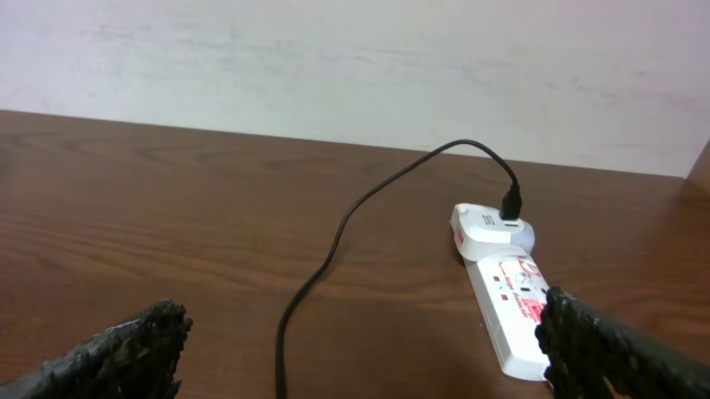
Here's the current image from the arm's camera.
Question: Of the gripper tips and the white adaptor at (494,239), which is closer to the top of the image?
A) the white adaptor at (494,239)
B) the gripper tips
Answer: A) the white adaptor at (494,239)

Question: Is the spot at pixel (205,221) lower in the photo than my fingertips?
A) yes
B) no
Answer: B) no

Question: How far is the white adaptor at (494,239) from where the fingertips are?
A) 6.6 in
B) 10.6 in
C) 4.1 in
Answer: B) 10.6 in

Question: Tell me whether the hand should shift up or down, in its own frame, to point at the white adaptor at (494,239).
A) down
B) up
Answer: A) down

